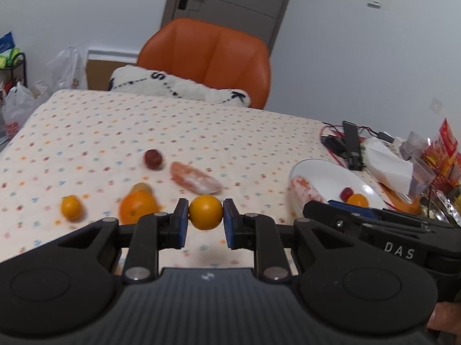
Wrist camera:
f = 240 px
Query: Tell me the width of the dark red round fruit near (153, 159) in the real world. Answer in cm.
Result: 2.6
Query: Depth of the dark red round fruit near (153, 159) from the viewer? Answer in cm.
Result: 30.2
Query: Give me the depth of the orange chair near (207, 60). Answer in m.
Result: 0.832
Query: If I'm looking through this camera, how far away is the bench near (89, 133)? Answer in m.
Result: 0.336
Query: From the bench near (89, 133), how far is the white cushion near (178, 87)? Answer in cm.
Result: 45.9
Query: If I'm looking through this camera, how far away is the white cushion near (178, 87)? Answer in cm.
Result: 75.1
